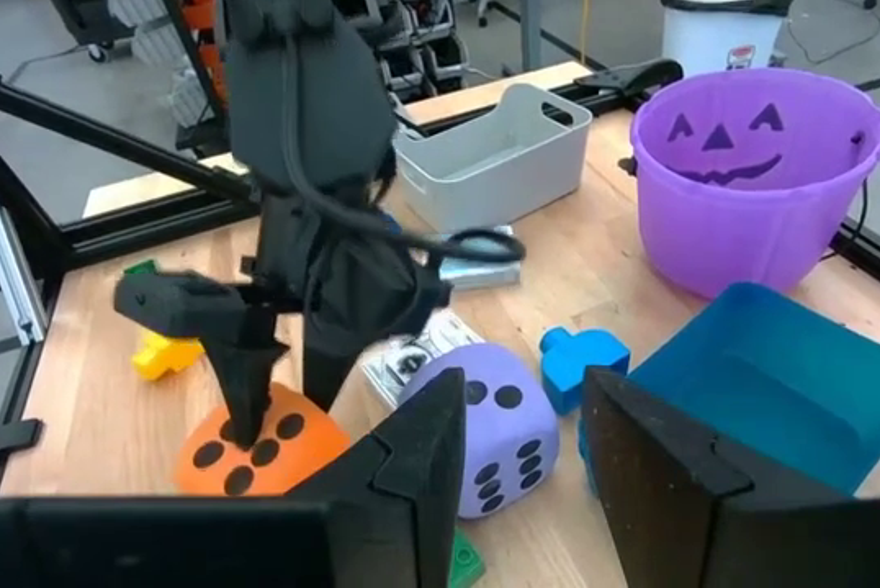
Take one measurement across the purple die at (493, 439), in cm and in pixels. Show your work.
Real size ≈ 10.2 cm
Edge pixels: (448, 353), (523, 495)
Size in pixels = √((523 − 448)² + (495 − 353)²) = 161 px
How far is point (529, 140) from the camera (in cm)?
64.7
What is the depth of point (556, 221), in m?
0.558
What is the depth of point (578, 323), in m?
0.453
